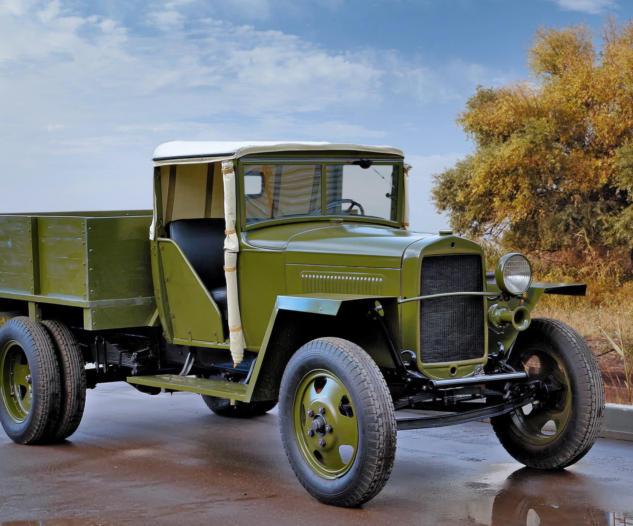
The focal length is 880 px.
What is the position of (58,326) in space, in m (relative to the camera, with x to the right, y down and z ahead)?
(-2.18, 0.54, 7.49)

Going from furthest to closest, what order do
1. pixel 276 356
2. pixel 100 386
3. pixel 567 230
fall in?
1. pixel 567 230
2. pixel 100 386
3. pixel 276 356

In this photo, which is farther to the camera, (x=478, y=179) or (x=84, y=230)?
(x=478, y=179)

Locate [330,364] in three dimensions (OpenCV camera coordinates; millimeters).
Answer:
(86, 612, 5339)

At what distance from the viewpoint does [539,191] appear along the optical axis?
21.4 meters

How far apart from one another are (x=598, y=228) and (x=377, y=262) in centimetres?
1615

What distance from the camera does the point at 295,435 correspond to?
222 inches

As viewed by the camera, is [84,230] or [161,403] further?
[161,403]

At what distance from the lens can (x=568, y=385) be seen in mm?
6171

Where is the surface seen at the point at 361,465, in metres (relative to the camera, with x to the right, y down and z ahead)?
(0.27, 1.18, 5.15)

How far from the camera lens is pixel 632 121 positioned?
20.5 m

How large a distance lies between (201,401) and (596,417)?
4.62 metres

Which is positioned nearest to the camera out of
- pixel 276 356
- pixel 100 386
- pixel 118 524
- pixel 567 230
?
pixel 118 524

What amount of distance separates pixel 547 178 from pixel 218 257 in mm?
15089

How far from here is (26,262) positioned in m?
7.69

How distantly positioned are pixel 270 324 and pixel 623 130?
56.4 feet

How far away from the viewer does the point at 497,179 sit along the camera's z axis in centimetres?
2141

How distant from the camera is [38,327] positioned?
7444 mm

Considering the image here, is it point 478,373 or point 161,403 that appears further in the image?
point 161,403

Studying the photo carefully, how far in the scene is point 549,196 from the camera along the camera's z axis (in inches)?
835

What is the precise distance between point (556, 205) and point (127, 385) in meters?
13.5

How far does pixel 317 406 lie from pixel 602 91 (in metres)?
17.5

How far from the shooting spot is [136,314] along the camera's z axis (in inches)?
284
